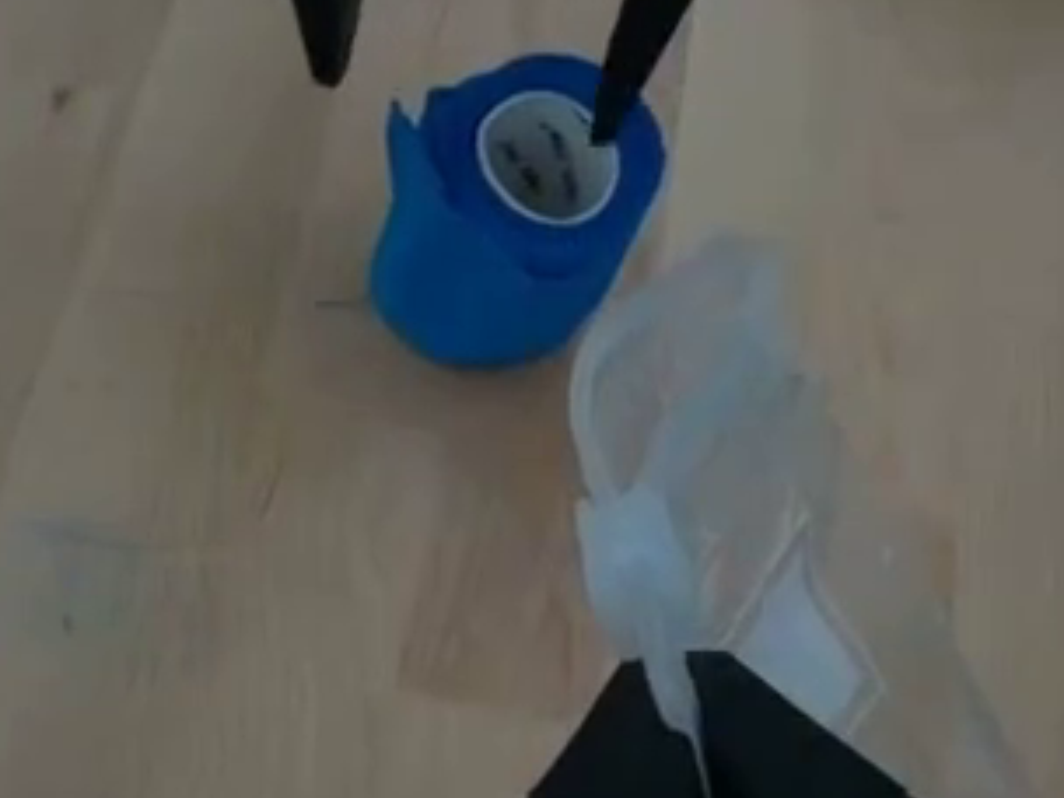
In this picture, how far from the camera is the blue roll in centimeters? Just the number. 22.1
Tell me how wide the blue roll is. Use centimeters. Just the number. 5.0
